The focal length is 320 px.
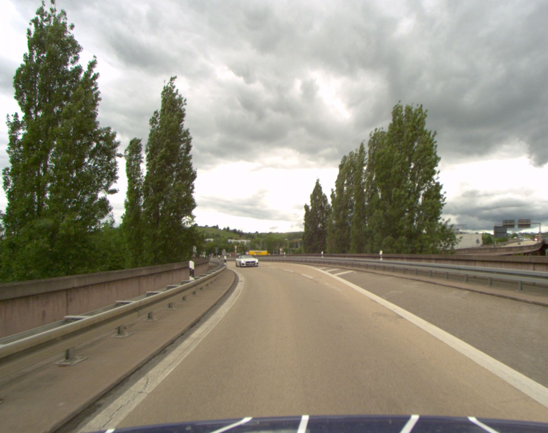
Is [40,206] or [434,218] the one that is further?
[434,218]

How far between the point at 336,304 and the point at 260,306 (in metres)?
2.34

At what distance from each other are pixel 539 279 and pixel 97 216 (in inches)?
723

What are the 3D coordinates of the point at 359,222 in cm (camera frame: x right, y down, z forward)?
(1160, 86, 4217)

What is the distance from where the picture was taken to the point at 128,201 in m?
27.8

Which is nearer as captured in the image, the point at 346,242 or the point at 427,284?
the point at 427,284

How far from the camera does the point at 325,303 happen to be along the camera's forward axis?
377 inches

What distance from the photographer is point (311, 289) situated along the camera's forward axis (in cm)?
1287

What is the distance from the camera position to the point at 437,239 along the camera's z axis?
3052cm

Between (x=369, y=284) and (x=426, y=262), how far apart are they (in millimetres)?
4219

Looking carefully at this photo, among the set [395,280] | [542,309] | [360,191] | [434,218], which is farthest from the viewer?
[360,191]

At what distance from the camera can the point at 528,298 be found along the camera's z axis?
8076 millimetres

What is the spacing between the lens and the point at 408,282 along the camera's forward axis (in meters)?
13.6

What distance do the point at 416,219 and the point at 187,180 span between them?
21933 mm

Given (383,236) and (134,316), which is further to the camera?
(383,236)

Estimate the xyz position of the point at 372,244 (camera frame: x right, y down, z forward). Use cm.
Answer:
(1159, 327, 3632)

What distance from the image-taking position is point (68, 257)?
639 inches

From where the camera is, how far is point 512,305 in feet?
24.9

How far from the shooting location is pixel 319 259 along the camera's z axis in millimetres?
30930

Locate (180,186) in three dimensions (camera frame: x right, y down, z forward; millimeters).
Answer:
(-7436, -2282, 27984)

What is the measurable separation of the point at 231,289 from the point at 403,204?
2304 centimetres

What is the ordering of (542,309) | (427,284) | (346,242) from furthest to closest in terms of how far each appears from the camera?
(346,242) > (427,284) > (542,309)

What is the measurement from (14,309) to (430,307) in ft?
28.4
